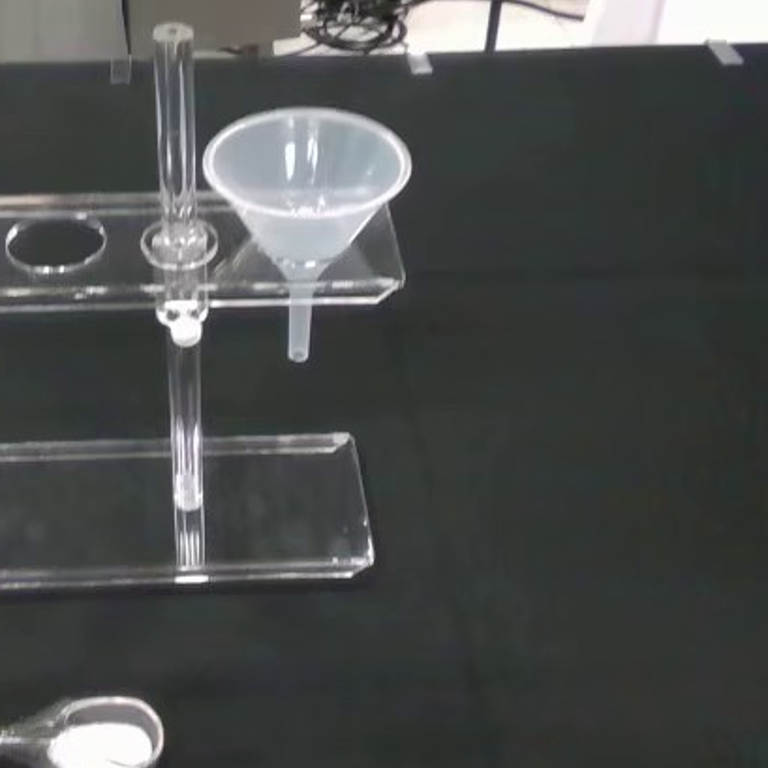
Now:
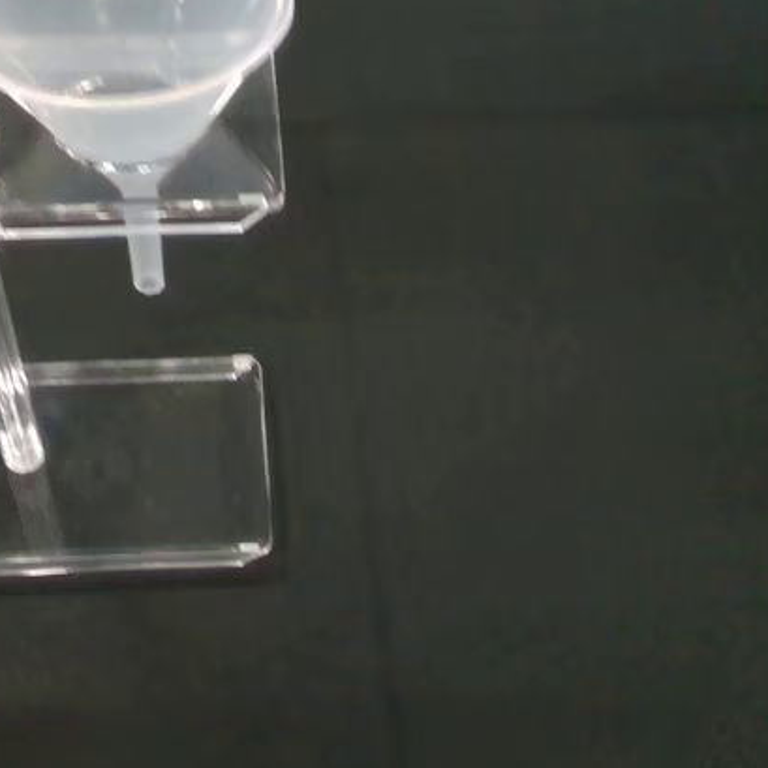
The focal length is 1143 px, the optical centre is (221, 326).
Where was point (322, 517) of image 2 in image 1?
[408, 543]
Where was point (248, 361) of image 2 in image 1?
[345, 437]
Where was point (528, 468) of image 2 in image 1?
[558, 513]
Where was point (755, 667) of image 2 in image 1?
[732, 644]
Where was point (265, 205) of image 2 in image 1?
[392, 285]
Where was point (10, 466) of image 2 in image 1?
[180, 505]
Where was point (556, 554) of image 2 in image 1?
[583, 570]
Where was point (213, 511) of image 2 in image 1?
[328, 538]
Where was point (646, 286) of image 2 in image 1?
[639, 393]
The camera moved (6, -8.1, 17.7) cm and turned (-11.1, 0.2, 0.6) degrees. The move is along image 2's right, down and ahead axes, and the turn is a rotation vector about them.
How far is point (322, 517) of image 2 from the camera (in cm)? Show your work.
Same point in image 1: (408, 543)
Lens distortion: small
Without the rotation = (408, 543) rotated by (11.1, -0.2, -0.6) degrees = (402, 317)
Disparity in y = 317 − 517 = -200 px
Pixels from centre = 317 − 326 = -9 px
Depth = (focal length × move down − pixels from centre × move ahead) ÷ disparity = (1143 × (-8.1) − (-9) × 17.7) ÷ (-200) = (-9258.3 − (-159.3)) ÷ (-200) = -9099 ÷ (-200) = 45.5 cm
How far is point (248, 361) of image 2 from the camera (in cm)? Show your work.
Same point in image 1: (345, 437)
Lens distortion: small
Without the rotation = (345, 437) rotated by (11.1, -0.2, -0.6) degrees = (341, 214)
Disparity in y = 214 − 361 = -147 px
Pixels from centre = 214 − 326 = -112 px
Depth = (focal length × move down − pixels from centre × move ahead) ÷ disparity = (1143 × (-8.1) − (-112) × 17.7) ÷ (-147) = (-9258.3 − (-1982.4)) ÷ (-147) = -7275.9 ÷ (-147) = 49.5 cm
